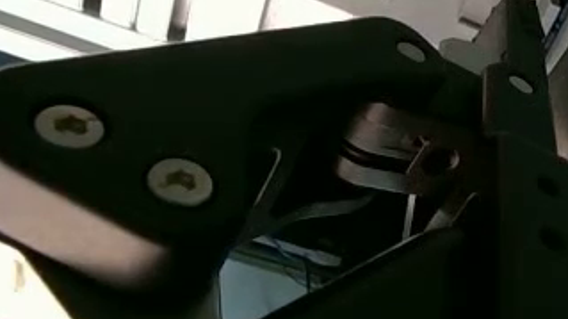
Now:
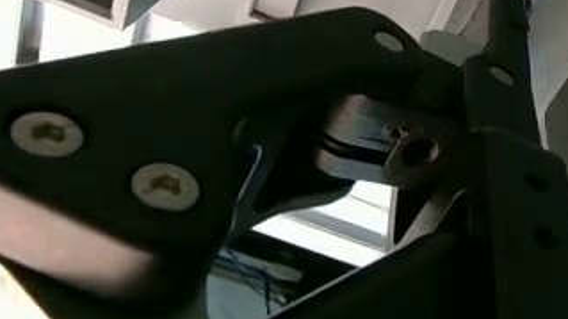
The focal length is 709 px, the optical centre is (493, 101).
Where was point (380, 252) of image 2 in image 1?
hidden
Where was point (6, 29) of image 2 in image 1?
[161, 6]
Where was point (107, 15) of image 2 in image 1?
out of view
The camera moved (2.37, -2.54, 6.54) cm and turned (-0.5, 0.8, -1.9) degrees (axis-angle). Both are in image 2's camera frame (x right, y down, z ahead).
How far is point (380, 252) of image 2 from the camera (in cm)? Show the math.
Match in image 1: hidden, so can't triangulate
Depth ≈ 30.9 cm
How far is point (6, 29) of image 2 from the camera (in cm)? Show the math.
Match in image 1: (161, 6)
Lens distortion: too large to triangulate
Depth ≈ 26.0 cm
